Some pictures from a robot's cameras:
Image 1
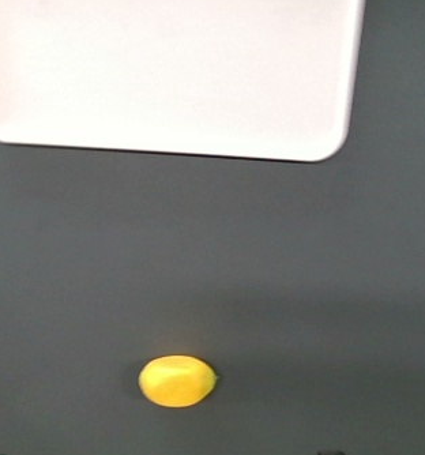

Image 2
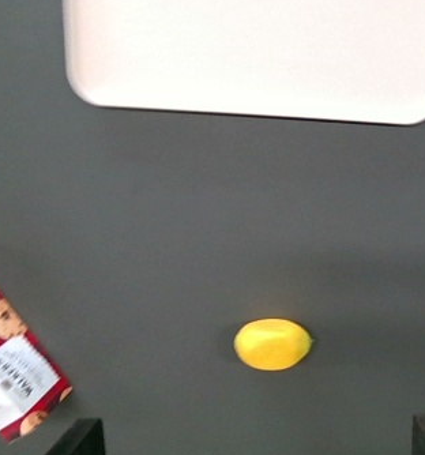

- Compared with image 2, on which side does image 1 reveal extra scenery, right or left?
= right
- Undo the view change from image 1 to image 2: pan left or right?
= right
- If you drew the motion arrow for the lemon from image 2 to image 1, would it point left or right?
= left
